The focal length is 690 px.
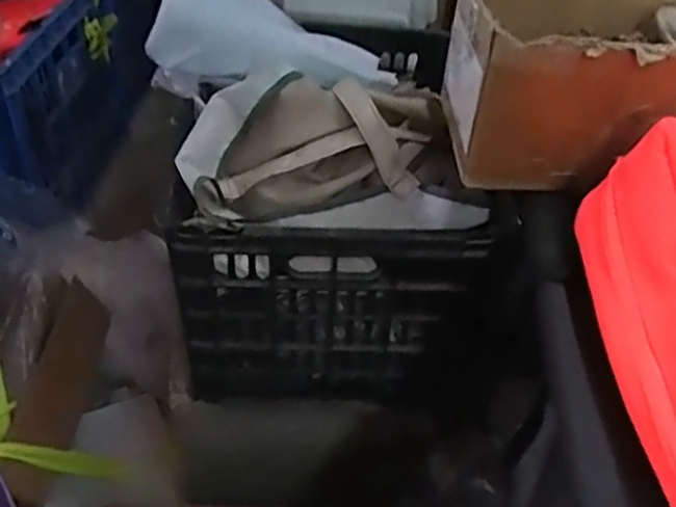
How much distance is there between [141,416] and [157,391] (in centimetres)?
7.4

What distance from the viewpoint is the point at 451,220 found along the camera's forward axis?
68.4 centimetres

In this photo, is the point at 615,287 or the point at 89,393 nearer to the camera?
the point at 615,287

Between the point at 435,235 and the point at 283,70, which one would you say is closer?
the point at 435,235

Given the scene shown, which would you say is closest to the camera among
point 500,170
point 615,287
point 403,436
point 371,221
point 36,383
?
point 615,287

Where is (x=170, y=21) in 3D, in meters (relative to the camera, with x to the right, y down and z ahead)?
(-0.184, -0.255, 0.755)

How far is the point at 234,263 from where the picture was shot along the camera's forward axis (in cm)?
66.8

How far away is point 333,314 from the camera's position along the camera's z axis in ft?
2.391

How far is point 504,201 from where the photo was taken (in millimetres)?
689

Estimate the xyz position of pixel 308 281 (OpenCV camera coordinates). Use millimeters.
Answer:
(-30, 28, 694)

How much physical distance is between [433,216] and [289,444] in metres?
0.389

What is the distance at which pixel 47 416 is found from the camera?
3.974ft

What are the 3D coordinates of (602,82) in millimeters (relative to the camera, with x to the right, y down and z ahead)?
(211, -136, 548)

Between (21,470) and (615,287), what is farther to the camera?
(21,470)

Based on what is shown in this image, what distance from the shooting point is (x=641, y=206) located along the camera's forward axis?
0.511 m

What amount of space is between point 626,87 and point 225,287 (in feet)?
1.340

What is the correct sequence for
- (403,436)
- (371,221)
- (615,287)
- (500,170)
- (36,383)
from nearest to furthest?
(615,287) < (500,170) < (371,221) < (403,436) < (36,383)

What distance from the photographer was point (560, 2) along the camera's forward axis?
27.38 inches

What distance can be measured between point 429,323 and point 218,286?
22.7 cm

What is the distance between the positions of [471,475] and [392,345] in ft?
0.911

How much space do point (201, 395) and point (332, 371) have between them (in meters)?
0.157

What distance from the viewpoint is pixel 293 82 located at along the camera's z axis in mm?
765

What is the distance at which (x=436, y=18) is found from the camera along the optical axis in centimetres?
106.2
